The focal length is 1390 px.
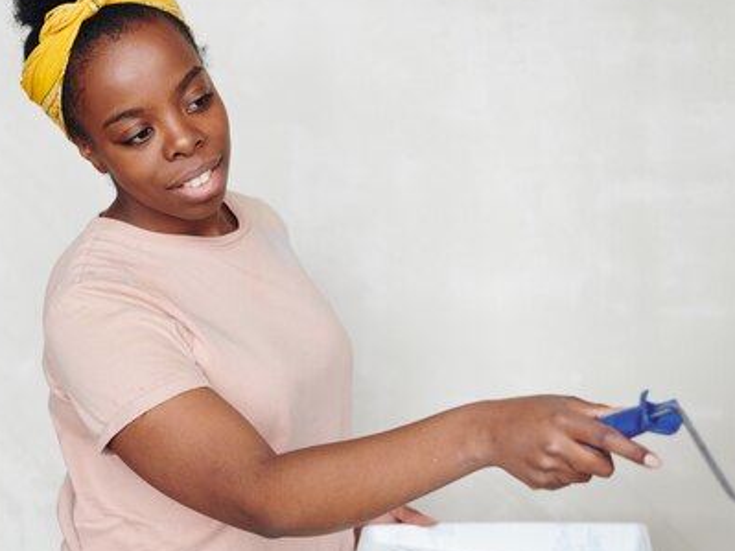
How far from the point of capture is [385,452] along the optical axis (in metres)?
1.15

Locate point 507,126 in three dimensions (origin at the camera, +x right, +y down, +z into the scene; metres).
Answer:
(0.21, -0.22, 2.05)

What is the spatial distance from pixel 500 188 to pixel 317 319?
0.62 meters

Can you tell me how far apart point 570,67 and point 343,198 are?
39 centimetres

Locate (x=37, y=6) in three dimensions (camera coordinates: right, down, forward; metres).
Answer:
(-0.35, -0.28, 1.47)

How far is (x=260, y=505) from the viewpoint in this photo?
118cm

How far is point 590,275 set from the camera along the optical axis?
2.05m

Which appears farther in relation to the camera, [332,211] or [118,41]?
[332,211]

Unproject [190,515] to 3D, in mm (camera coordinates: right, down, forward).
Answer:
(-181, 246, 1426)

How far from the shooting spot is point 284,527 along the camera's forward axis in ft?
3.88

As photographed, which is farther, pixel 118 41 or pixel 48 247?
pixel 48 247

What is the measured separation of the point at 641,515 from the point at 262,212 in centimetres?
81

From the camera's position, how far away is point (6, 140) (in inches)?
88.4

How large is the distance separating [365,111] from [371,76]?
5cm

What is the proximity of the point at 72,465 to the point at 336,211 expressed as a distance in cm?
78

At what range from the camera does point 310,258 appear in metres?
2.15

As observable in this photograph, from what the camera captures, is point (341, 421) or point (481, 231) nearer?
point (341, 421)

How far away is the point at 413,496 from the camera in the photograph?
1.16m

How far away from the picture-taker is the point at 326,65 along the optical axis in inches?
82.9

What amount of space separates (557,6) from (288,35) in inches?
16.0

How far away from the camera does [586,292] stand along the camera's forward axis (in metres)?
2.05
